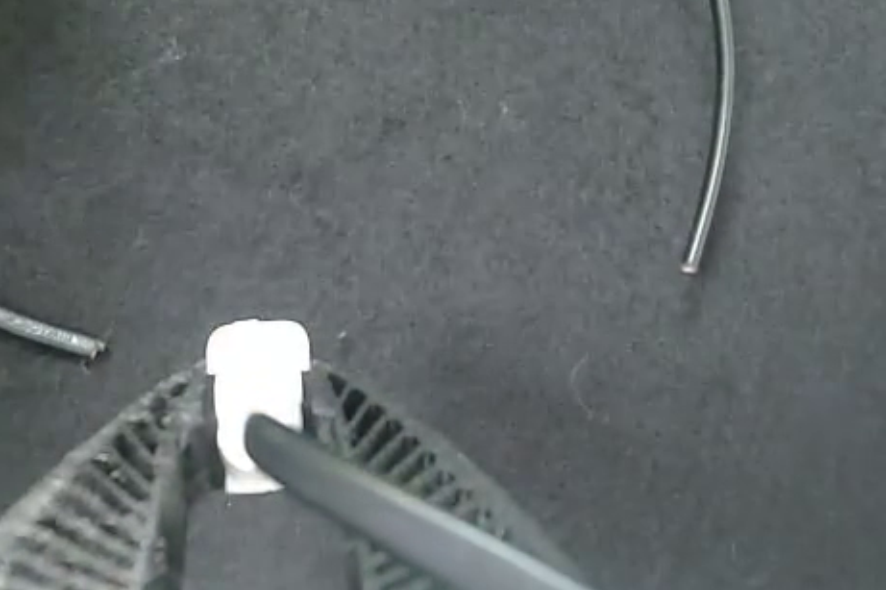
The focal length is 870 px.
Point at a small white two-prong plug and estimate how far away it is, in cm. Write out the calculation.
Location: (252, 408)
Endpoints: (214, 406), (302, 406)
Size in the image = 302 − 214 = 88 px
Physical size ≈ 1.3 cm
Depth = focal length × physical size ÷ size in the image = 870 × 1.3 ÷ 88 = 12.9 cm
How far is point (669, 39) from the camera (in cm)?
20.4
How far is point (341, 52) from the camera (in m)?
0.20
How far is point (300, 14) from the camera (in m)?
0.20
